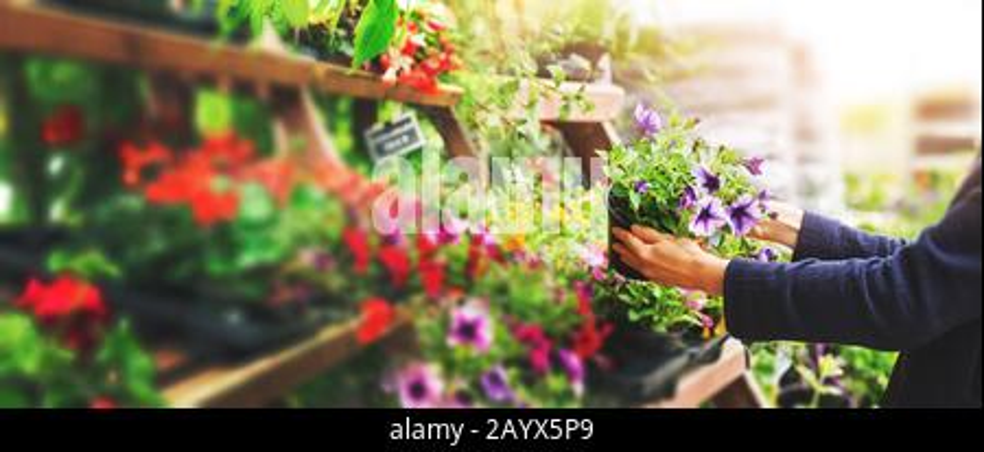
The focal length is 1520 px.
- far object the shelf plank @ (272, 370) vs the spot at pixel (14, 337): The shelf plank @ (272, 370)
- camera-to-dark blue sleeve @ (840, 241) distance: 259 centimeters
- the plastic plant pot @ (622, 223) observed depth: 254 centimeters
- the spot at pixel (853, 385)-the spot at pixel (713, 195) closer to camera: The spot at pixel (713, 195)
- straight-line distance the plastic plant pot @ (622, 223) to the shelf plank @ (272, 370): 78 centimeters
